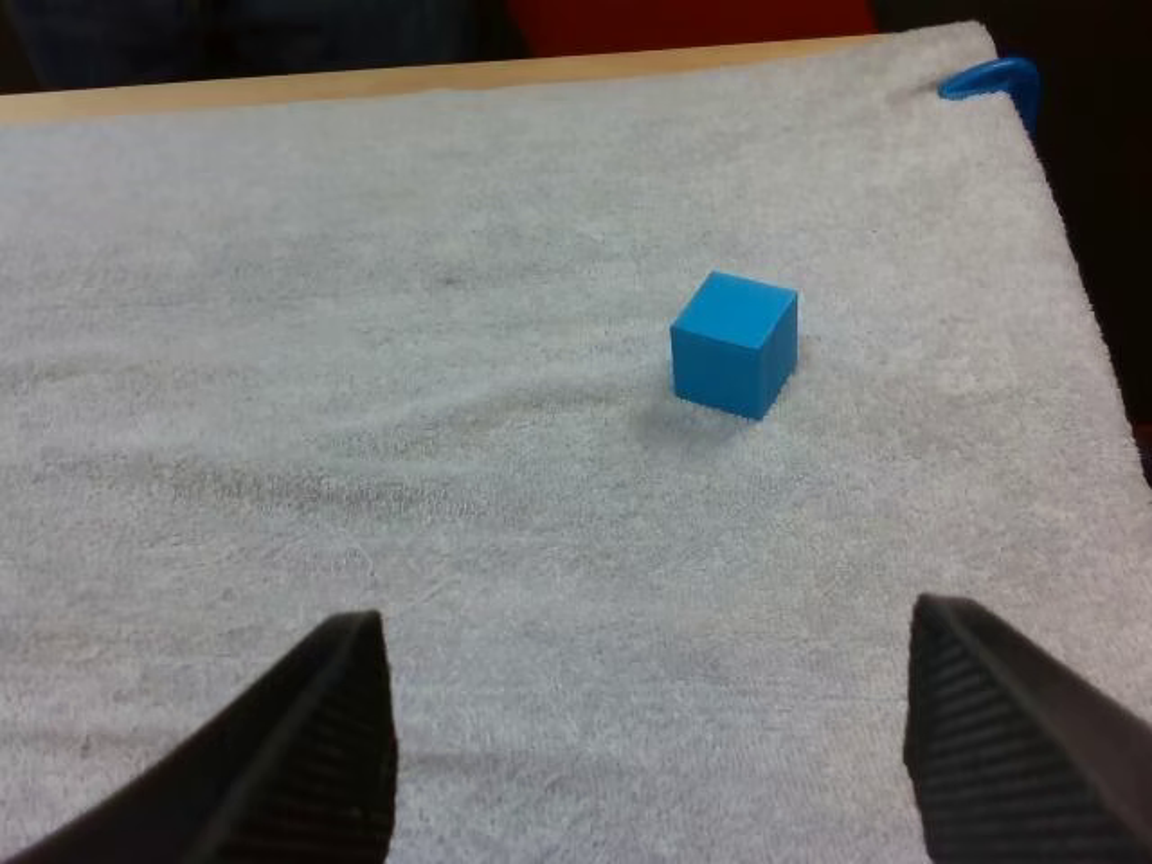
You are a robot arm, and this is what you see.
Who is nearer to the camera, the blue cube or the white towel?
blue cube
